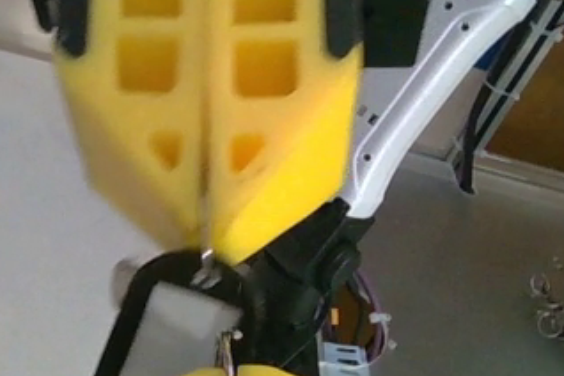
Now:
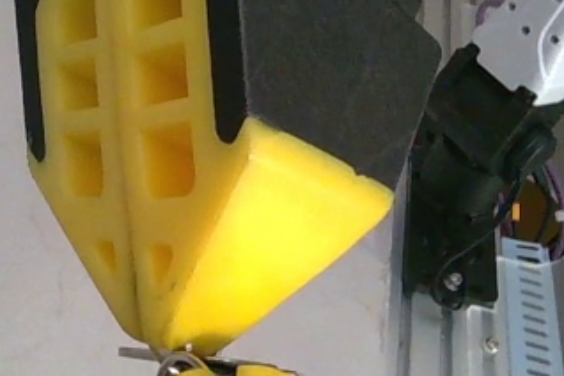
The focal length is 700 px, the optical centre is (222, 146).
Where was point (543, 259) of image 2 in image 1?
[361, 361]
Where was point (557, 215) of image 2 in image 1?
[371, 317]
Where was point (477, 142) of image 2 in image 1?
[293, 258]
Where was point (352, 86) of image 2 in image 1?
moved
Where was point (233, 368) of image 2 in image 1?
on the gripper
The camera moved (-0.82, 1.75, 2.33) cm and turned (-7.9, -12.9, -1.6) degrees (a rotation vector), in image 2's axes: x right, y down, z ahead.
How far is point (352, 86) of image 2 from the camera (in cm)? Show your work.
Match in image 1: it moved, so can't triangulate
Estimated depth ≈ 10.1 cm
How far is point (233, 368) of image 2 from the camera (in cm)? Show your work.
Match in image 1: it moves with the camera, so can't triangulate
Estimated depth ≈ 9.0 cm
